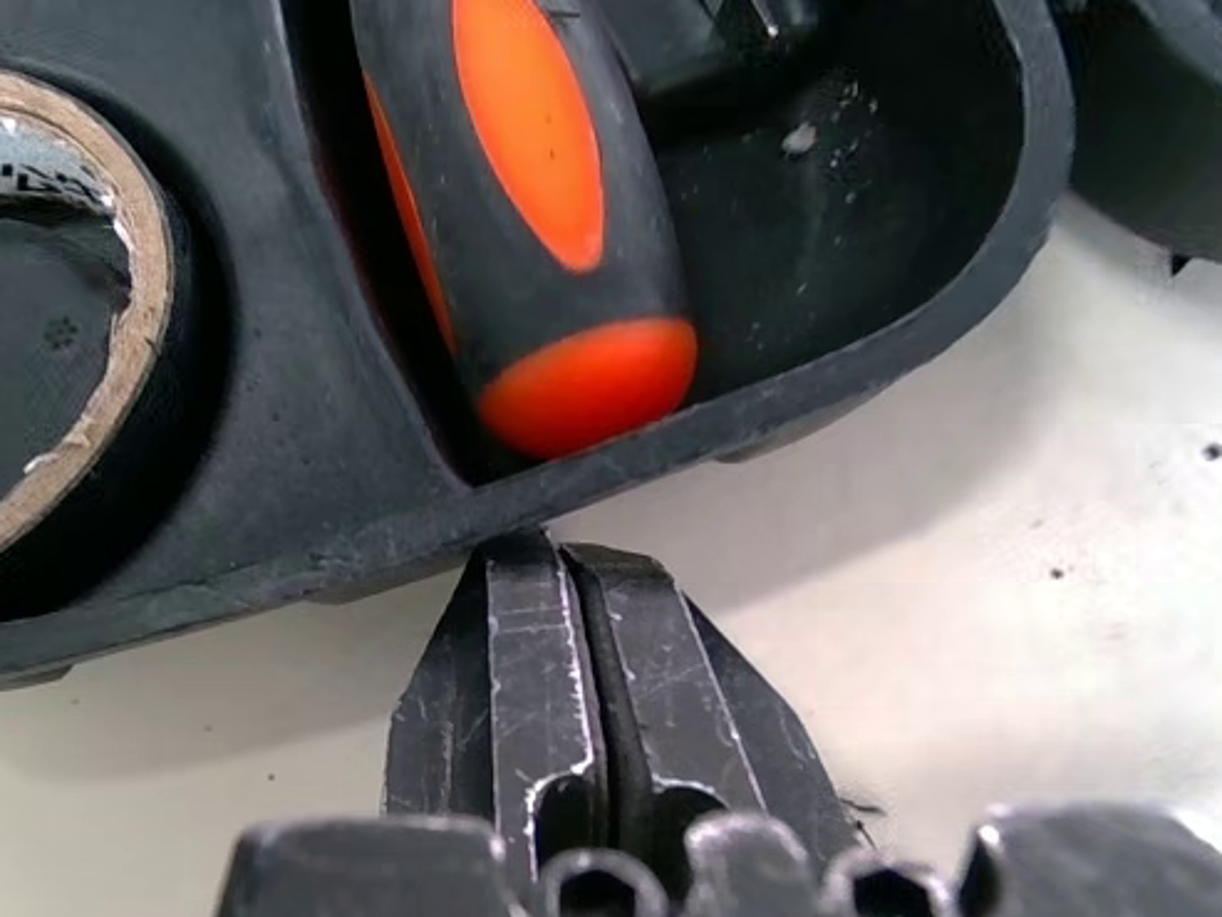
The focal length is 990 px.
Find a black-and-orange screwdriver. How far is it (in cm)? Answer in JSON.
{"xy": [526, 182], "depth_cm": 10.0}
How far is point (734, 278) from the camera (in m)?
0.12
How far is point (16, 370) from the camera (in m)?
0.12
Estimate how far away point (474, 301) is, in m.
0.10
